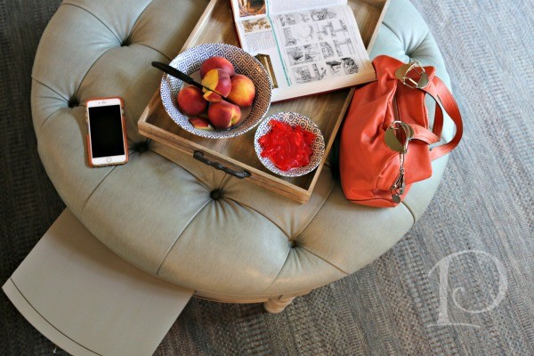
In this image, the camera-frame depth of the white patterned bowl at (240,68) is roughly 1.54 m.
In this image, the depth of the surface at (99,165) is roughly 1.50 m.
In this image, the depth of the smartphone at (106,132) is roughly 1.51 m.
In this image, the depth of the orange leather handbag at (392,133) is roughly 1.44 m.
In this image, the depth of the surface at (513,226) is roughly 2.00 m.
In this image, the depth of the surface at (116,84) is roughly 1.56 m.
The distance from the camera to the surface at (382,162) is 1.45 m.
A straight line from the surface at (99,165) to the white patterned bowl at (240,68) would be 0.36 m long.
